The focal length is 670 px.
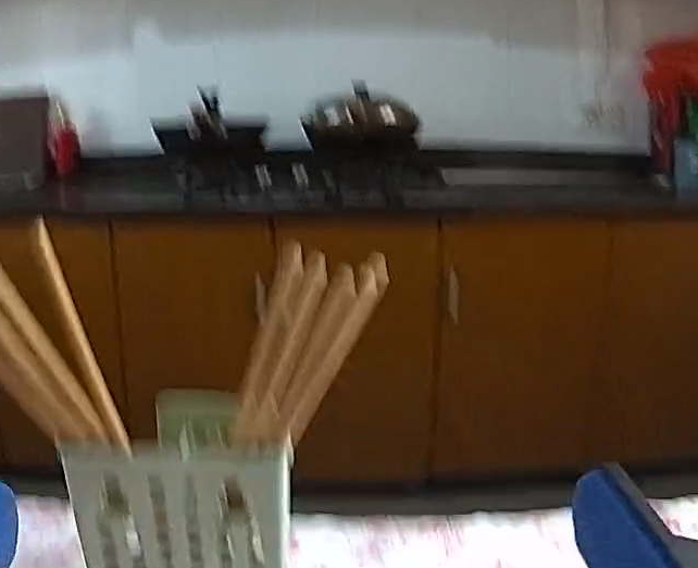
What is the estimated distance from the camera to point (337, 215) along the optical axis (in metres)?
1.482

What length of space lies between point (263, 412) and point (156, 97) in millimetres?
1832

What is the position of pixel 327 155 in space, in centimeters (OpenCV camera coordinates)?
(-5.3, -33.4, 172.4)

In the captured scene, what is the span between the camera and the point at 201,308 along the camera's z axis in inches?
59.97

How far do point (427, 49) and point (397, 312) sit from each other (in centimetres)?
88.3

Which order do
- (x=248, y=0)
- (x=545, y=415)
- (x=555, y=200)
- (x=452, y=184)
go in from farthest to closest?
(x=248, y=0), (x=452, y=184), (x=545, y=415), (x=555, y=200)

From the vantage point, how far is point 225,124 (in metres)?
1.579

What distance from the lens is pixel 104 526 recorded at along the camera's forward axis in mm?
361

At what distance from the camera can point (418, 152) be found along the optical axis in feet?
6.577

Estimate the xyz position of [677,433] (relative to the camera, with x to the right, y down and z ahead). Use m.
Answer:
(0.891, 0.399, 1.626)

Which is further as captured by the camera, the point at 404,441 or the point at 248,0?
the point at 248,0

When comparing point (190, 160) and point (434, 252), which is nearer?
point (434, 252)

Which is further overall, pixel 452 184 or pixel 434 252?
pixel 452 184

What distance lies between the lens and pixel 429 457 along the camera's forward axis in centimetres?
163.1

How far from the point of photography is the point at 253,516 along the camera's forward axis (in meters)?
0.361

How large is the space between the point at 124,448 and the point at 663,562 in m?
0.313

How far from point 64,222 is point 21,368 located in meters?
1.275

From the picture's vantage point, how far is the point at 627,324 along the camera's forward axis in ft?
5.085

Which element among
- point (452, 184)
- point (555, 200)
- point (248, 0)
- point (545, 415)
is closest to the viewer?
point (555, 200)

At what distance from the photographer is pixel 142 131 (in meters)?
1.973

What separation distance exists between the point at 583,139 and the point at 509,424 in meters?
0.954

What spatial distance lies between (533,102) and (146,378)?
1388 mm

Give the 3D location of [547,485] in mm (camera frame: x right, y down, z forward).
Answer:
(532, 532, 1676)
